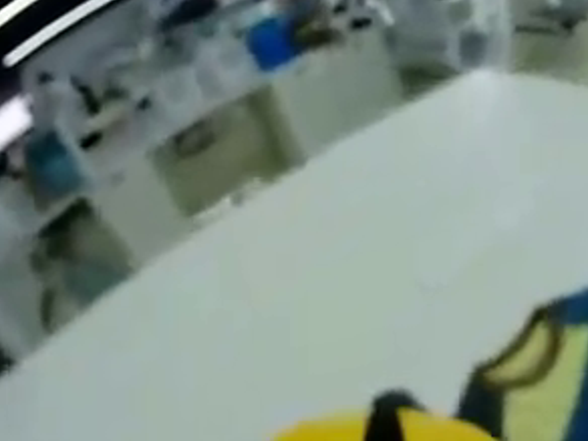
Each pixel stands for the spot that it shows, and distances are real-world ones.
spatial distance pixel (111, 363) to pixel (125, 45):
5.8m.
spatial distance pixel (170, 97) to pixel (333, 29):
1.1m.
spatial distance pixel (230, 190) to pixel (37, 262):
1.9m.
depth of pixel (125, 45):
5.5m.
